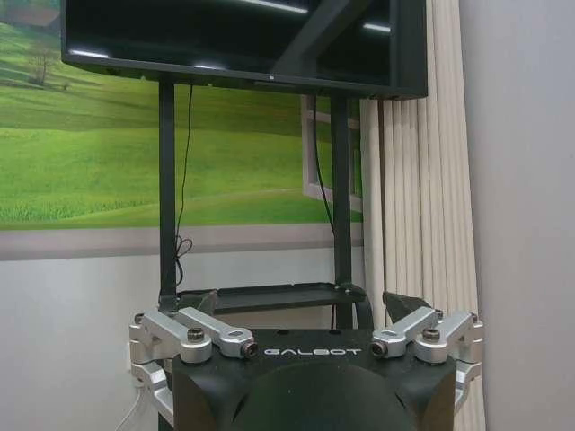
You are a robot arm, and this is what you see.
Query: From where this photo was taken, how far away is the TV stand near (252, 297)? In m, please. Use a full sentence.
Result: The TV stand near (252, 297) sits 0.909 m from the camera.
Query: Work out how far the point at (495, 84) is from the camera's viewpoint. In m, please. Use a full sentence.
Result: The point at (495, 84) appears at a camera distance of 1.084 m.
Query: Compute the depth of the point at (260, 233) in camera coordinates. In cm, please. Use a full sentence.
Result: The point at (260, 233) has a depth from the camera of 112.9 cm.
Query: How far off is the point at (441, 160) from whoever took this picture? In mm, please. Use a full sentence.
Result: Seen from the camera, the point at (441, 160) lies at a depth of 1128 mm.
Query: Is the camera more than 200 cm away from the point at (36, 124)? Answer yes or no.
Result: no
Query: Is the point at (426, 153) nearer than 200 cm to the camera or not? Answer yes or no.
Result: yes
